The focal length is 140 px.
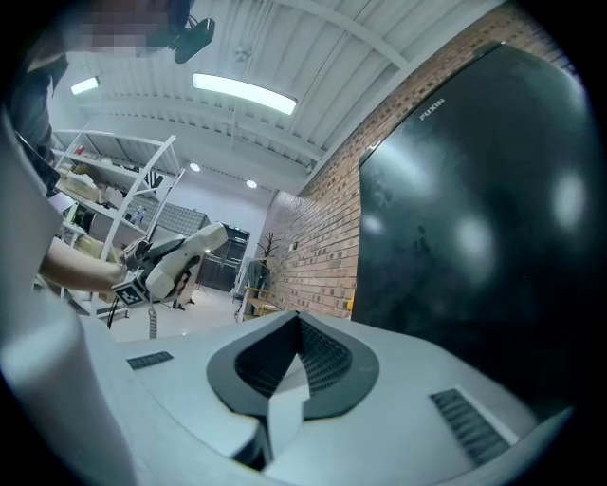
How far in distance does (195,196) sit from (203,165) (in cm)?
149.4

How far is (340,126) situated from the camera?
1600 millimetres

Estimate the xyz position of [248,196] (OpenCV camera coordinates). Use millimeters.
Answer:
(-2230, -1837, 5565)

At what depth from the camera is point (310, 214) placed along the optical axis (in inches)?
63.87

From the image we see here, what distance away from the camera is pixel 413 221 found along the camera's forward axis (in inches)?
6.08

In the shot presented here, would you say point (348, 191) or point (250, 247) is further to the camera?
point (250, 247)

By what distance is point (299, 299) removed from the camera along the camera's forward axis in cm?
122.2

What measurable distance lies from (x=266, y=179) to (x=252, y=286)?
5.888 ft

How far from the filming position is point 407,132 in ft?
0.58

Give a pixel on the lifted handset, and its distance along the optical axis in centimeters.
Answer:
(179, 251), 23.5 centimeters

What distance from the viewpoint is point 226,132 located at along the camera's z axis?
1.89 metres

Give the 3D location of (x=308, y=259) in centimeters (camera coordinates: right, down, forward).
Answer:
(5.2, 16.7, 130.7)

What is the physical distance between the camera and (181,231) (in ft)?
7.09

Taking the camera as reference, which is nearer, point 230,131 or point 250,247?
point 230,131

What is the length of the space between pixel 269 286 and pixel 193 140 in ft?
9.16

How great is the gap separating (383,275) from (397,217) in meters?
0.08

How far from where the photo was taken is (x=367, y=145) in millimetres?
961

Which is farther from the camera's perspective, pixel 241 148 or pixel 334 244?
pixel 241 148
